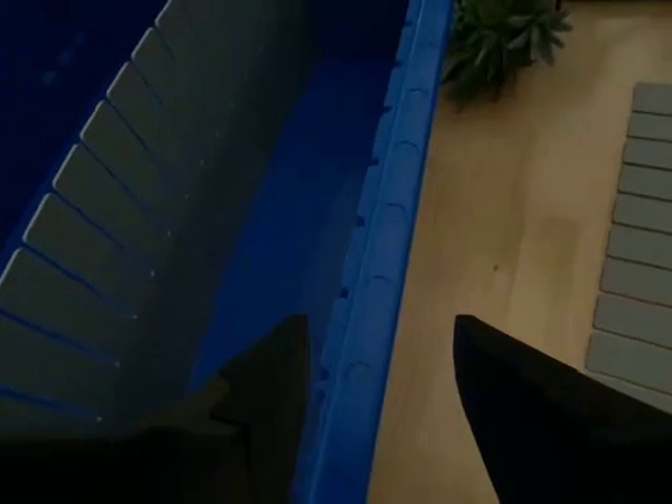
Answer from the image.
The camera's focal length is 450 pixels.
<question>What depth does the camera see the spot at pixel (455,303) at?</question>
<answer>About 360 millimetres from the camera.</answer>
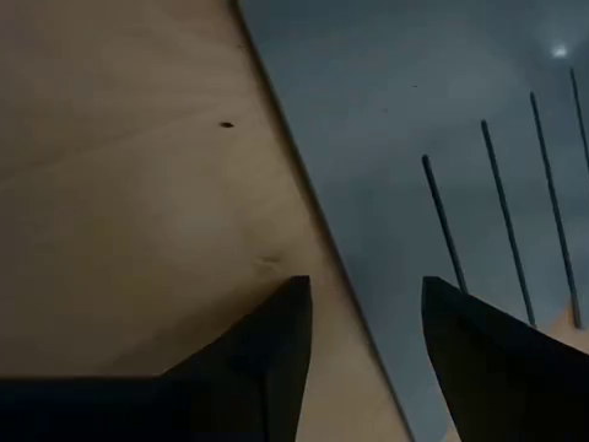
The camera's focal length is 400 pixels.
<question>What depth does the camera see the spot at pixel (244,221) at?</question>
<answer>About 102 millimetres from the camera.</answer>
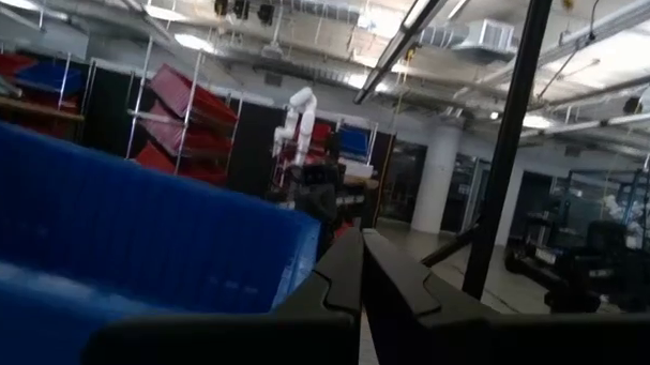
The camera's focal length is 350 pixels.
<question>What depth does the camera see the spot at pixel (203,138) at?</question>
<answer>About 3435 millimetres from the camera.</answer>
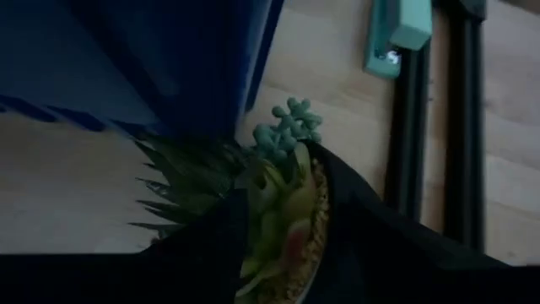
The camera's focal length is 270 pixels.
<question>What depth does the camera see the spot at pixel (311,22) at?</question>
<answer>About 245 millimetres from the camera.</answer>
